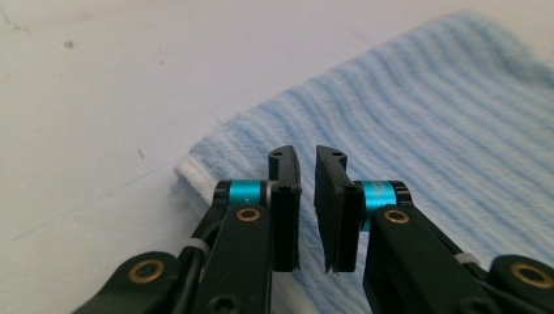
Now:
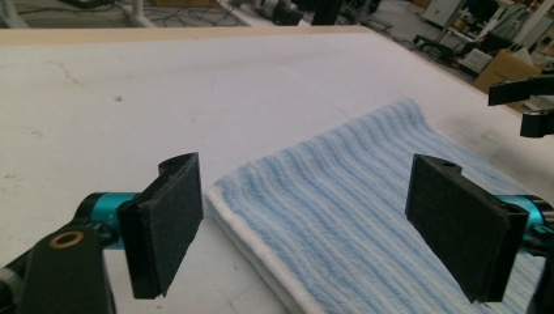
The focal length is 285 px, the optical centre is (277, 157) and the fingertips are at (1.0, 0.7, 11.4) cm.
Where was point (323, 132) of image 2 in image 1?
[338, 64]
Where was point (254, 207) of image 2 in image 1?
[243, 164]
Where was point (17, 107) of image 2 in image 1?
out of view
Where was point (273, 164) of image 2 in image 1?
[274, 109]
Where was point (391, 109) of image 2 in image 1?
[439, 25]
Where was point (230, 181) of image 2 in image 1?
[212, 143]
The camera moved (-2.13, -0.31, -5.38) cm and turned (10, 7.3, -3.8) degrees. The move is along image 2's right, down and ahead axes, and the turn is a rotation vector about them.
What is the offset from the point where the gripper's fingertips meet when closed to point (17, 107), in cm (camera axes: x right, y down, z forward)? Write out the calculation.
Match in image 1: out of view, so can't triangulate
Depth by eye ~ 18.4 cm
Right of the camera ~ -17.0 cm
Down from the camera ~ -3.2 cm
From the fingertips = (right, down, depth) - fingertips = (-17.0, -3.2, 18.4) - (1.0, 0.7, 11.4) = (-18.0, -3.9, 7.0) cm
Would closing now pinch that exact spot? no
